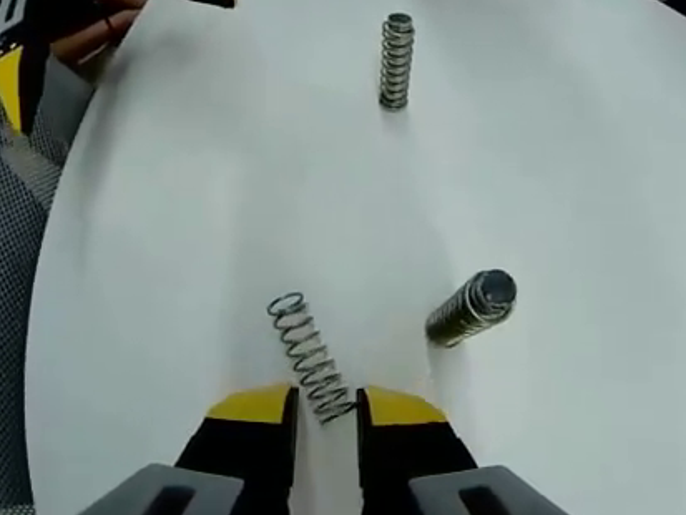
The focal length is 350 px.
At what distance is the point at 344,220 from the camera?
0.159 m

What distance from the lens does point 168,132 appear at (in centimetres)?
18.5

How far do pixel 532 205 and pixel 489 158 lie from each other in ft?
0.112

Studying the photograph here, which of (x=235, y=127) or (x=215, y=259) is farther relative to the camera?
(x=235, y=127)

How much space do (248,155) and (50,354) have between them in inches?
6.16

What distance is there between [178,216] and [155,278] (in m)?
0.034

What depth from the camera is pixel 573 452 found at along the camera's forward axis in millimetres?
115

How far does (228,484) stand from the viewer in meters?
0.058

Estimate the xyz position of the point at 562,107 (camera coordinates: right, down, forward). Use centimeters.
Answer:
(15.1, -9.8, 18.9)

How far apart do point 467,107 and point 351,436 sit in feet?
0.603

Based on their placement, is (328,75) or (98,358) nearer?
(98,358)

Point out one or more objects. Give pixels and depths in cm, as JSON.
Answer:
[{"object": "loose spring", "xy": [309, 356], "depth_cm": 13.6}, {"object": "leaning pin", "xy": [472, 306], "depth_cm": 9.0}]

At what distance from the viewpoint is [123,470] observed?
11.5cm

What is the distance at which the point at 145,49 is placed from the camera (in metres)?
0.229

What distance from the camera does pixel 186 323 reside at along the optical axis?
14.2 cm

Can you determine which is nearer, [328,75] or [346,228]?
[346,228]

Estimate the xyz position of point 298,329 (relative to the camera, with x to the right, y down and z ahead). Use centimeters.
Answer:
(-1.8, 3.0, 14.1)

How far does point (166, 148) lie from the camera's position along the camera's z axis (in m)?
0.180
